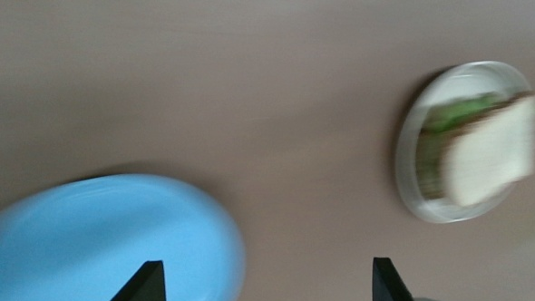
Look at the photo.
Going 10 in along the direction the fingers point: short of the blue plate located at column 75, row 239 still?
Answer:
No
Does aligning the hand with the blue plate located at column 75, row 239 involve moving right?
Answer:
No
